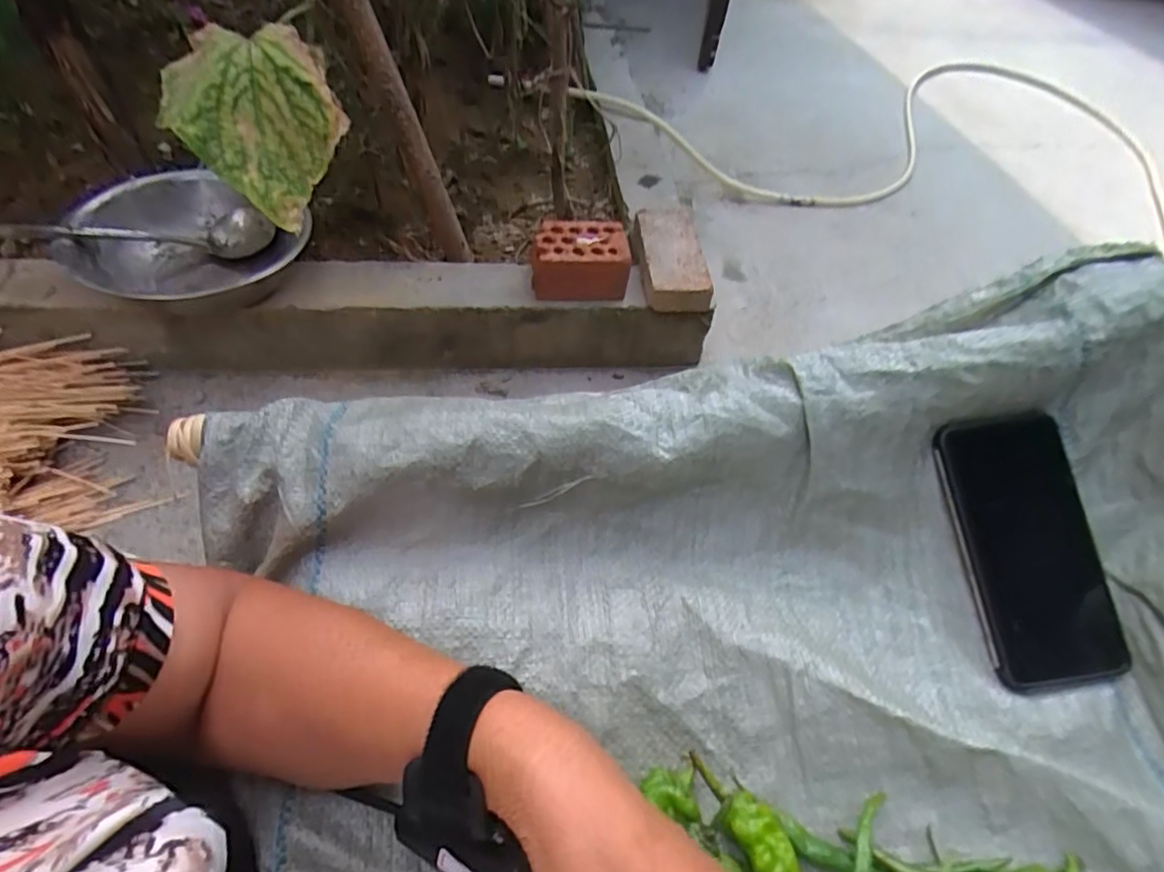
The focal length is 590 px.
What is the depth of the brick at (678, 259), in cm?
107.4
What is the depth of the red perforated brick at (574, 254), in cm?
101.4
